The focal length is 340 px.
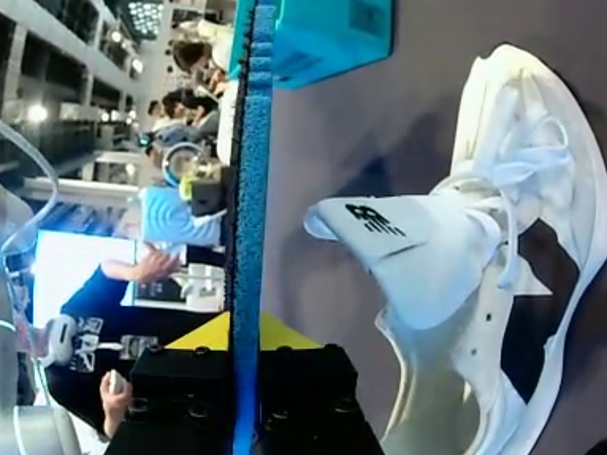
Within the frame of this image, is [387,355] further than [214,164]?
No

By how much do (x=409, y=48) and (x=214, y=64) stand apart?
1.892 m

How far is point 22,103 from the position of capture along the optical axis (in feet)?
14.533

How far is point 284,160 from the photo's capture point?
2.316 feet

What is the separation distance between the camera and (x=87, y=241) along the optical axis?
164.3 centimetres

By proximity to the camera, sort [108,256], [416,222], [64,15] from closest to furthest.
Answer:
[416,222], [108,256], [64,15]

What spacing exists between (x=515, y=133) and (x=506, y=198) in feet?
0.111

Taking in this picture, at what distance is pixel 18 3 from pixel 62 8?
1.568m

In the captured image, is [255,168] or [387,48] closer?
[255,168]

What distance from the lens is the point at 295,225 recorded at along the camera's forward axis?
0.632 metres

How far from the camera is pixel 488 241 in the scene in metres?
0.136

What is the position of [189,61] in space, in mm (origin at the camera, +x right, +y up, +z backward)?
(-701, 1056, -1838)

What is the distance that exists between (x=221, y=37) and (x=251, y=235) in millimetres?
2290

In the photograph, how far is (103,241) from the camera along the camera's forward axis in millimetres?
1685

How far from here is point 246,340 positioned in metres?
0.086

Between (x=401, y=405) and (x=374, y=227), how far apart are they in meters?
0.144

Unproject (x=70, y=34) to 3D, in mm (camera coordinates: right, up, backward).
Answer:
(-4957, 4189, -5035)

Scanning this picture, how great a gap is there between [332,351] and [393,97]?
333mm

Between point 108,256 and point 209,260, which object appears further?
point 209,260

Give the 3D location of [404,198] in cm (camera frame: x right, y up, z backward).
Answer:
(4.5, 1.2, -14.1)

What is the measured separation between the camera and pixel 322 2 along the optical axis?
30.3 centimetres

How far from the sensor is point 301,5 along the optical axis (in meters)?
0.297

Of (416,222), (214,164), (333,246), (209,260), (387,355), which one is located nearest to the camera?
(416,222)
